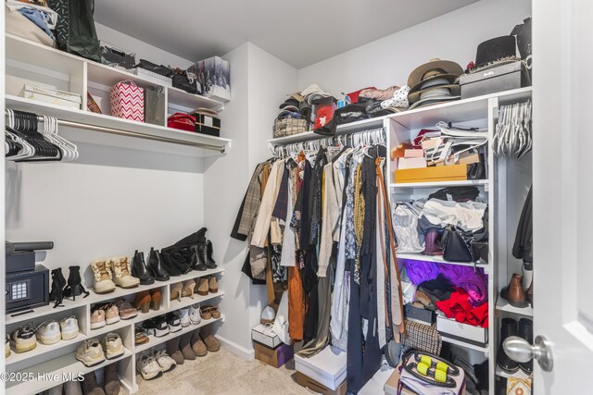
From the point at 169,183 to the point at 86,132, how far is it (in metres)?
0.68

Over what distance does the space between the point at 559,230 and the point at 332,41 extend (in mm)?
2093

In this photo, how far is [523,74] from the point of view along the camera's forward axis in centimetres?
133

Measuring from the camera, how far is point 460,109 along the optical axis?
60.1 inches

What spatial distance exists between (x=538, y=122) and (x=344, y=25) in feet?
5.71

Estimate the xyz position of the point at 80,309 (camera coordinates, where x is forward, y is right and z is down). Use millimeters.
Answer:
(1669, -1310, 679)

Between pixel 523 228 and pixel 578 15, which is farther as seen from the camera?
pixel 523 228

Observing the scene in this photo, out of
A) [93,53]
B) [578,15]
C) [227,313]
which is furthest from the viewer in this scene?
[227,313]

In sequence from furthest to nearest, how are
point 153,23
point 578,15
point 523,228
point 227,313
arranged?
point 227,313, point 153,23, point 523,228, point 578,15

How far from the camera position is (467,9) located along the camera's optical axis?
1768mm

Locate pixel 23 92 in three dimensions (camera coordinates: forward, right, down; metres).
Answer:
(1.40, -1.39, -0.53)

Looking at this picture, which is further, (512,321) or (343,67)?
(343,67)

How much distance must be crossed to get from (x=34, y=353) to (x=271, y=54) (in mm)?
2473

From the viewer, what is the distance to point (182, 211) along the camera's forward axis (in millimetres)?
2363

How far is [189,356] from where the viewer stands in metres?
2.08

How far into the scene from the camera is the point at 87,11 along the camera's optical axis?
1537 millimetres

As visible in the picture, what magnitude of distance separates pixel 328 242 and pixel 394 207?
459mm

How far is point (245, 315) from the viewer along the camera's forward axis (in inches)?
84.7

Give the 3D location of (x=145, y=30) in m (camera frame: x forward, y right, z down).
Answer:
(1.97, -1.08, -1.20)

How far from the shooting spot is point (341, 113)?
1.88 meters

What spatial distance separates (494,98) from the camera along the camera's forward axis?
4.45ft

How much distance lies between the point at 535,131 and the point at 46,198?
2.33 metres

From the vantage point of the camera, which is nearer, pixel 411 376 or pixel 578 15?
pixel 578 15
